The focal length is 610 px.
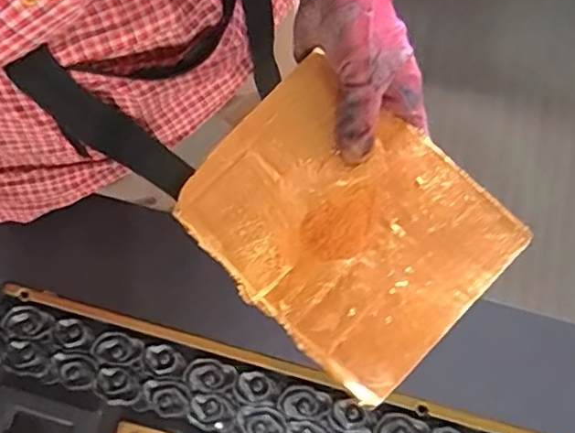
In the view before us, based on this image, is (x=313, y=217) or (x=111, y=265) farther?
(x=111, y=265)

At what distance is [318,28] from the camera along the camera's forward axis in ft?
1.186

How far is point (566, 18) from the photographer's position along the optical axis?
1.253 metres

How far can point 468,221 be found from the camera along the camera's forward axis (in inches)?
14.05

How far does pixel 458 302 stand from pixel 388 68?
0.462 feet

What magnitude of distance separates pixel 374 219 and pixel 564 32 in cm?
109.5

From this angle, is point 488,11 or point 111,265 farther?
point 488,11

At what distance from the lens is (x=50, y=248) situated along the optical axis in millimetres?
568

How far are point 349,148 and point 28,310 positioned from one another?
363mm

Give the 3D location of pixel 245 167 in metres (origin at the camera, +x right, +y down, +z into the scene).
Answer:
(-0.025, -0.029, 0.366)

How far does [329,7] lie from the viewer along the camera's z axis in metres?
0.347

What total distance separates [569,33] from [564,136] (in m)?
0.223

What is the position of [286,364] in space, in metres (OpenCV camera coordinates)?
(-0.001, 0.132, 0.542)

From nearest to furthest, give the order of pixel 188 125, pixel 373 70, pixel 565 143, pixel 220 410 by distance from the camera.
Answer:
1. pixel 373 70
2. pixel 188 125
3. pixel 220 410
4. pixel 565 143

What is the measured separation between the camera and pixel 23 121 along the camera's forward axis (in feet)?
1.341

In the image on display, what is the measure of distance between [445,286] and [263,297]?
10.6 cm

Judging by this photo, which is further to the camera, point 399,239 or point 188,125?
point 188,125

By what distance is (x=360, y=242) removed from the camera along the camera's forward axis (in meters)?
0.360

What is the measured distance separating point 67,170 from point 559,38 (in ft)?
3.627

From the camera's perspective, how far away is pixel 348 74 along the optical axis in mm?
346

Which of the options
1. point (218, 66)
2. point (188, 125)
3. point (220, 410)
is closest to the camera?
point (218, 66)

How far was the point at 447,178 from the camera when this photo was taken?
1.176ft

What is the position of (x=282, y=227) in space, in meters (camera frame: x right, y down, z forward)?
(-0.003, 0.007, 0.362)
